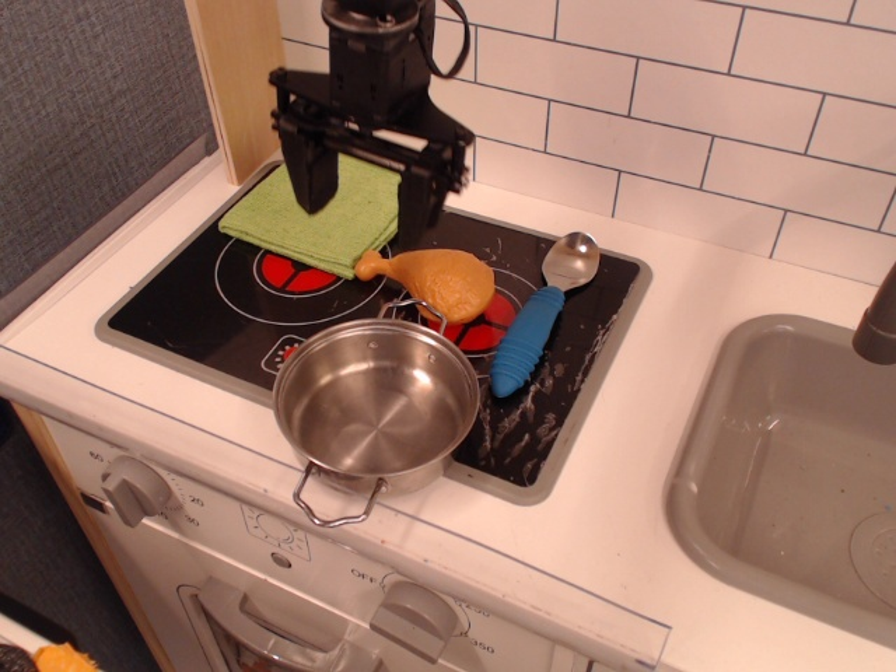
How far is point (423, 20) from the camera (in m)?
0.368
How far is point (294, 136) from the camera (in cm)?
39.5
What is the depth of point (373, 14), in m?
0.340
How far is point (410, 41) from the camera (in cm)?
36.5
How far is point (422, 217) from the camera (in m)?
0.392
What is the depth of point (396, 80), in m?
0.367
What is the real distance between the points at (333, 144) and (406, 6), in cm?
7.7
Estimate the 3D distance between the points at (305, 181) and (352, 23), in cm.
9.3
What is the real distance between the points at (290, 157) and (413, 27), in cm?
9.3
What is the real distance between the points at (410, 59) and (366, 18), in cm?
3.4
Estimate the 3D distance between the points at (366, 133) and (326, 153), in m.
0.031
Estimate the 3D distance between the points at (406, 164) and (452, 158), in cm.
2.4
